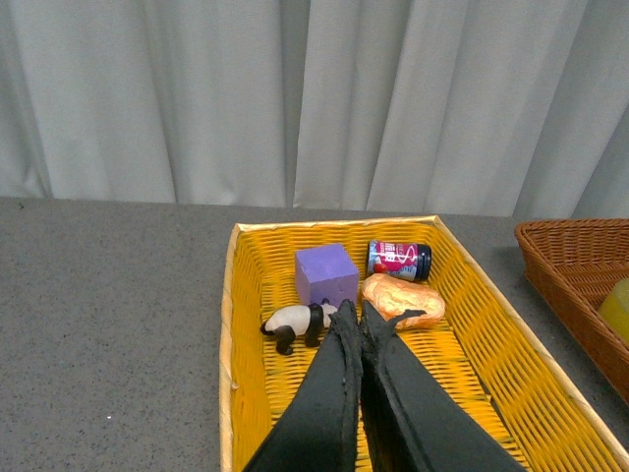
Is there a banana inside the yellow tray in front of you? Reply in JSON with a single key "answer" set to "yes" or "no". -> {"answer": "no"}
Give me the depth of the panda at (298, 324). Answer in cm. Answer in JSON. -> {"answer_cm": 39.5}
Estimate depth: point (100, 449). Answer in cm. Answer in JSON. -> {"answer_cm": 32.2}
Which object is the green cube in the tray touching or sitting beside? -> The cube is purple, not green; it's beside the can.
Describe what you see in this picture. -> A dark gripper reaches over a yellow tray holding several small items, with a brown basket to the right and a pale curtain behind the grey table.
How far away from the viewer does point (575, 101) sit? Answer in cm. Answer in JSON. -> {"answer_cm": 60.4}
What's the depth of point (563, 79) in this frame? Answer in cm. Answer in JSON. -> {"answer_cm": 59.5}
